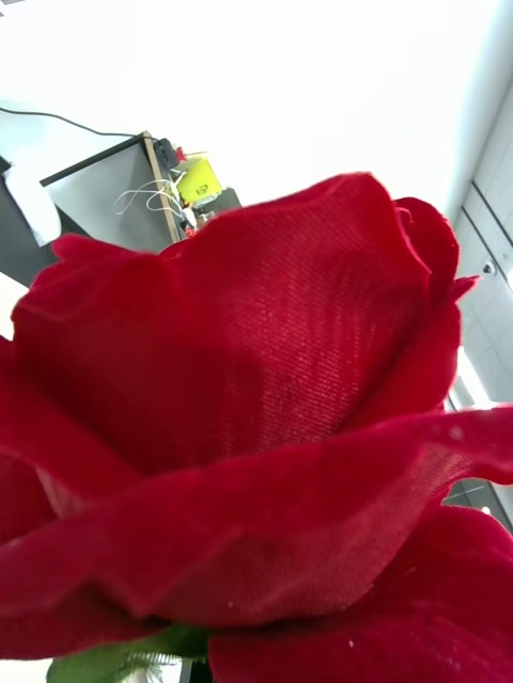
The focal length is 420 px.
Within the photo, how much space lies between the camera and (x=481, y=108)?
269.3cm

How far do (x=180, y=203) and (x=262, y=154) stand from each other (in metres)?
0.64

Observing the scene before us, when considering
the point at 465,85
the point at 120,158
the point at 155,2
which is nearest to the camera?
the point at 155,2

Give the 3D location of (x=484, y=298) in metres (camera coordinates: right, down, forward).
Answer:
(2.210, -0.419, 3.994)

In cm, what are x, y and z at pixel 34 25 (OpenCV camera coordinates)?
(-81.5, -118.2, 154.2)

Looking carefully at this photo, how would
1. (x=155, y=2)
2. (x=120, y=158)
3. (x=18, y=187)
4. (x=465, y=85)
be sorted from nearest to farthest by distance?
(x=155, y=2) < (x=18, y=187) < (x=120, y=158) < (x=465, y=85)

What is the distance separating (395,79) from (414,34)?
228 mm

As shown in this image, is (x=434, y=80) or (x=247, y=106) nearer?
(x=247, y=106)

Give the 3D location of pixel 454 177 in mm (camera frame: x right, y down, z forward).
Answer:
(1585, -1302, 3286)

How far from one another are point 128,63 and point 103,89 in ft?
0.53

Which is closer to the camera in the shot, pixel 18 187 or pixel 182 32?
pixel 182 32

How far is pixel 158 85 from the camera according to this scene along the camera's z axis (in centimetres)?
190.0

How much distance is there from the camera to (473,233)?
3693 mm

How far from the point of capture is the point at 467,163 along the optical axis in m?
3.18

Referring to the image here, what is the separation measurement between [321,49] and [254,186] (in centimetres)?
85.9

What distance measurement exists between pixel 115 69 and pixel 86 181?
2.136 feet

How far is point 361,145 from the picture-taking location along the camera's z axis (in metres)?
2.65

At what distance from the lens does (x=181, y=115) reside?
2.07 metres

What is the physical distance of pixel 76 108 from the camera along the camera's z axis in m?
1.86

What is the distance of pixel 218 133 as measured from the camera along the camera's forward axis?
223.9cm

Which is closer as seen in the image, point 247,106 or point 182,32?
point 182,32

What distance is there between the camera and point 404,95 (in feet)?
7.89

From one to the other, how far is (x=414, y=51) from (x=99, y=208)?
1.91m
